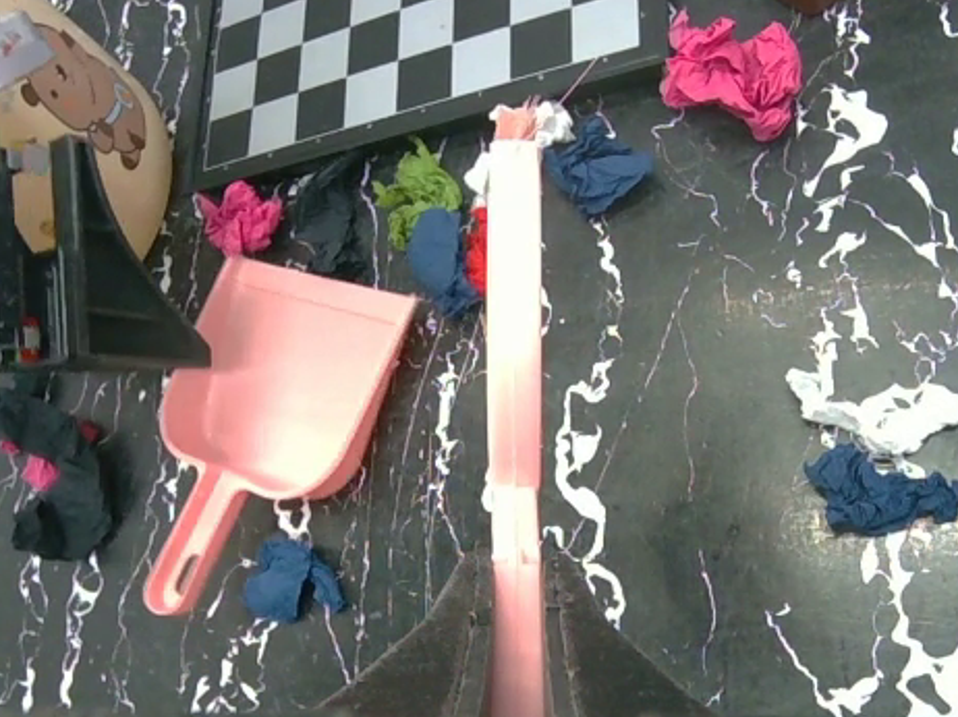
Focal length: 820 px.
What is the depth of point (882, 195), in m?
0.366
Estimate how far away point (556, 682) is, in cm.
8.8
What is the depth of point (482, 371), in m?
0.427
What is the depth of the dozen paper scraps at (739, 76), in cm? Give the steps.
Real span ~ 6.5 cm
Opposite edges: (666, 64), (801, 87)
Span in pixels = sqrt((801 - 666)**2 + (87 - 64)**2) = 137 px
Depth = focal length * real span / span in pixels = 820 * 6.5 / 137 = 38.9 cm
